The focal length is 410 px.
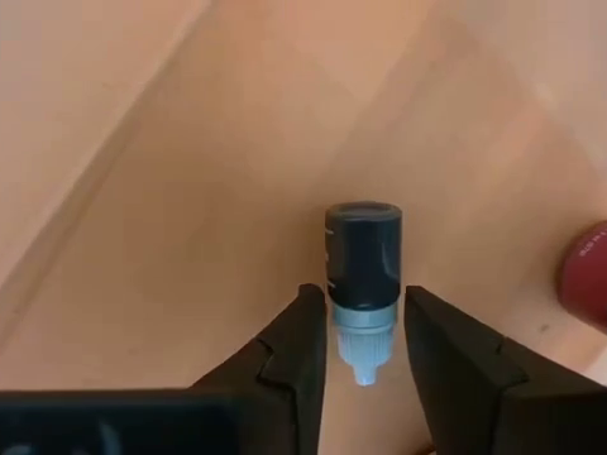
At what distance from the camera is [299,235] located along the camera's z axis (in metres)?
0.108

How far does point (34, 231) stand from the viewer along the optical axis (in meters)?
0.097

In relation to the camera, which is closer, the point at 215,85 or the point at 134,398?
the point at 134,398

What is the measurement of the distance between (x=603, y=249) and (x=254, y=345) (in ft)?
0.349

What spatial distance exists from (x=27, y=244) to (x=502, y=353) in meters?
0.102

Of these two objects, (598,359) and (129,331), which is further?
(598,359)

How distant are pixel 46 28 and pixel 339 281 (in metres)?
0.082

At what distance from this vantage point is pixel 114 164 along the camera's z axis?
9.6 cm

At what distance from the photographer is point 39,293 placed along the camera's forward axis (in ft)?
0.329

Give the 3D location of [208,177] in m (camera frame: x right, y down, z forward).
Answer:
(-0.023, -0.012, 0.100)

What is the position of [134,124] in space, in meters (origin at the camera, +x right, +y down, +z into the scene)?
(-0.038, -0.023, 0.095)

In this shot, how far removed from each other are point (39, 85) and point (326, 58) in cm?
6.3

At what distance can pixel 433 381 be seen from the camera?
8.3cm

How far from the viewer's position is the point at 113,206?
0.323 feet

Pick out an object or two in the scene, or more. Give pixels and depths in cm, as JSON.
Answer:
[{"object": "small food coloring bottle", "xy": [363, 293], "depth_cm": 9.5}]

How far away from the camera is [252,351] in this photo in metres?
0.070

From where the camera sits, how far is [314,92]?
10.0cm
